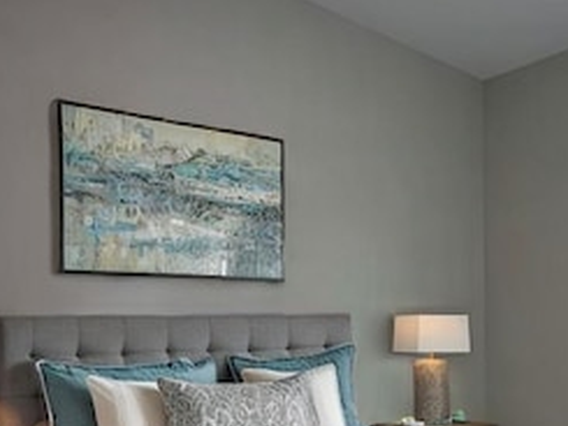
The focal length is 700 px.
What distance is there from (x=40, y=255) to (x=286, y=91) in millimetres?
1705

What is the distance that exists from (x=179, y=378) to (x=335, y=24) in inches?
94.4

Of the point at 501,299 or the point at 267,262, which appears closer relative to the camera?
the point at 267,262

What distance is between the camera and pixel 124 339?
332cm

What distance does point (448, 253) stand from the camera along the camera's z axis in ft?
15.6

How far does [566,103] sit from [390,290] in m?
1.56

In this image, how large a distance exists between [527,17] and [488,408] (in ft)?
8.20

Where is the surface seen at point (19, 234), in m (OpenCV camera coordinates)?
(-1.21, 0.11, 3.24)

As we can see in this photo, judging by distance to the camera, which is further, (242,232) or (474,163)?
(474,163)

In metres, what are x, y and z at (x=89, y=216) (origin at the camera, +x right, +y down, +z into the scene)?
(-0.93, 0.03, 3.39)

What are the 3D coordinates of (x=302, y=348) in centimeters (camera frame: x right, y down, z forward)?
(10, 77, 386)

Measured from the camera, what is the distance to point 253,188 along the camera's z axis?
12.9 ft

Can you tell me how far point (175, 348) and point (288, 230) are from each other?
1.01 m

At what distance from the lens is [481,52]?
4.68 metres

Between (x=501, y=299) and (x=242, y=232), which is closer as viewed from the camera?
(x=242, y=232)

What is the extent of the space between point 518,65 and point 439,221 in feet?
3.66

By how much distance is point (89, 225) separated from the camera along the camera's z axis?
133 inches

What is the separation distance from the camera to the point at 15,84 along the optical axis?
10.9 ft

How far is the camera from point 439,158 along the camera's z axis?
15.7 ft

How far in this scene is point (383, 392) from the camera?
4.32m

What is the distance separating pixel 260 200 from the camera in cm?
394
